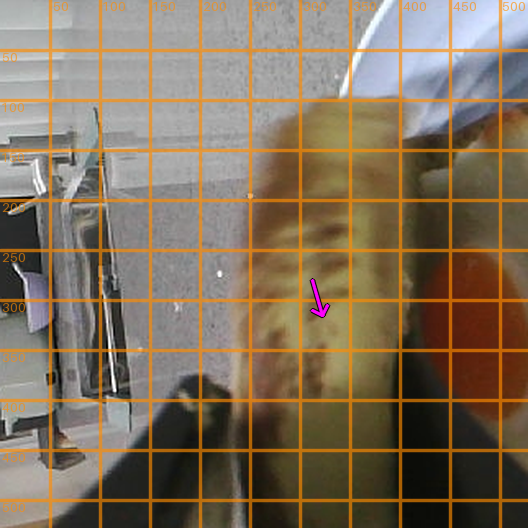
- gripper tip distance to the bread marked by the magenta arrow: 2 cm
